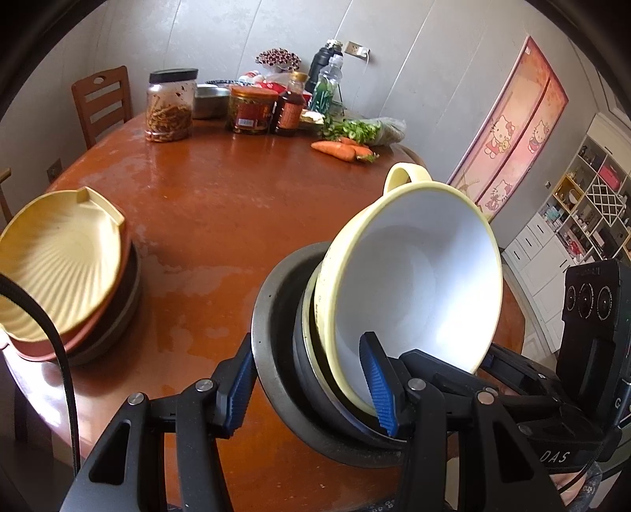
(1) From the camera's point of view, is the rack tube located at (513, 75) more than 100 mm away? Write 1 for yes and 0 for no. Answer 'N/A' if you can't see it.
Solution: N/A
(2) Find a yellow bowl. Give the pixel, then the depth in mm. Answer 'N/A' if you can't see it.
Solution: (414, 284), 146 mm
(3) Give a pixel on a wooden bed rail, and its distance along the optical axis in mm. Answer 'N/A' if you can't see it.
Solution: N/A
